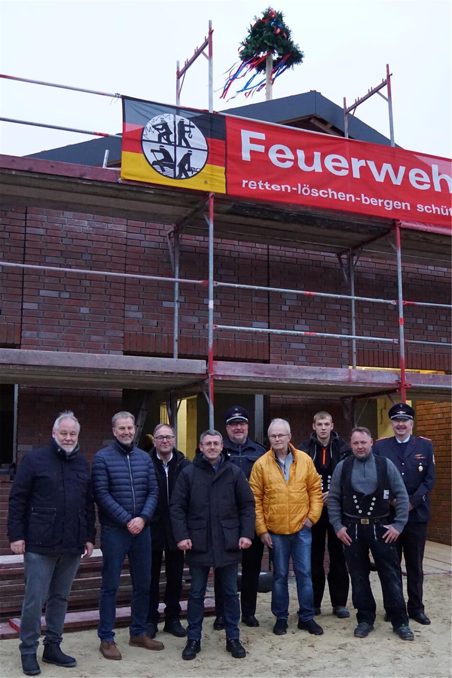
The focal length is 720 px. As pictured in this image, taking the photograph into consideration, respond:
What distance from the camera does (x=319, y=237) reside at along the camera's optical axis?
9078mm

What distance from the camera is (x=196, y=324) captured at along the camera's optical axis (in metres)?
8.73

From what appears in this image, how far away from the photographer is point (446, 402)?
10734 millimetres

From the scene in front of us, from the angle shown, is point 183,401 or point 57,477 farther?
point 183,401

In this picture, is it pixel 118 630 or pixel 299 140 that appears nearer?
pixel 118 630

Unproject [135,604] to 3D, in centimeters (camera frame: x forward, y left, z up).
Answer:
(539, 68, -200)

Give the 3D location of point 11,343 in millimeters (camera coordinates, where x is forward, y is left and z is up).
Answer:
(7895, 2360, -53)

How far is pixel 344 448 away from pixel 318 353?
9.93ft

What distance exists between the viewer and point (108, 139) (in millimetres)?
9047

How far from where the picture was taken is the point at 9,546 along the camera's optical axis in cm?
749

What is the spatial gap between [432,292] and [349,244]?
1683 millimetres

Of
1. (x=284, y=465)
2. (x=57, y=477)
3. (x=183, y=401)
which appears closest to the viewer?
(x=57, y=477)

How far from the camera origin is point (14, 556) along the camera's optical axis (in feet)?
22.2

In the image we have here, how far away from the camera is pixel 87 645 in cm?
545

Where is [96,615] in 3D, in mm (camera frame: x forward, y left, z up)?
(5977, 1081, -2309)

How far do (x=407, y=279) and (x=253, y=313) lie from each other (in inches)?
97.9

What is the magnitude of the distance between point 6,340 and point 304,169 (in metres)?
3.83

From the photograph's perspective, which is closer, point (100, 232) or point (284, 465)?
point (284, 465)

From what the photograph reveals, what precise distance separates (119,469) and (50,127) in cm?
395

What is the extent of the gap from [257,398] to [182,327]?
1.55m

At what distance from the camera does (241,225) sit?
8633 millimetres

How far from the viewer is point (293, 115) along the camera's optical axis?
9.80 meters

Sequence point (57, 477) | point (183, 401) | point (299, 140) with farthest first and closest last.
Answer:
point (183, 401) > point (299, 140) > point (57, 477)
